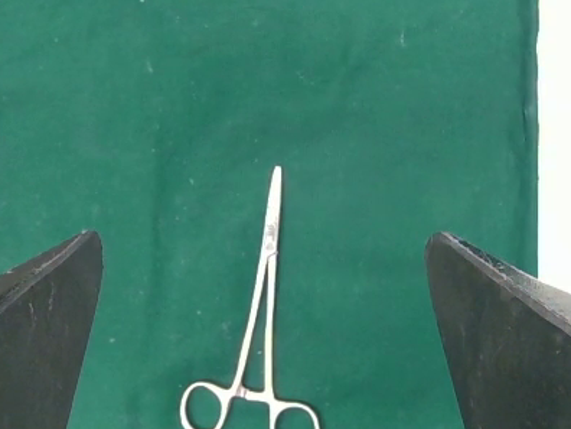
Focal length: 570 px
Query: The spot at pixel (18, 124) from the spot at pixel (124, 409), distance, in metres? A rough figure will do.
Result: 0.17 m.
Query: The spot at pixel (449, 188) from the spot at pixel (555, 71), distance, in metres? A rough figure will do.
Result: 0.07 m.
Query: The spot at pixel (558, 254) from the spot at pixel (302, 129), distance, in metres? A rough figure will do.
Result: 0.13 m.
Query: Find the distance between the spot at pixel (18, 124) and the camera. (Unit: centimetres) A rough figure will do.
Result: 31 cm.
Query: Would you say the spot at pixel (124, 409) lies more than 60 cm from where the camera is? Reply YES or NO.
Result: NO.
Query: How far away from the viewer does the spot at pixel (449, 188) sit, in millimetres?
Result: 259 mm.
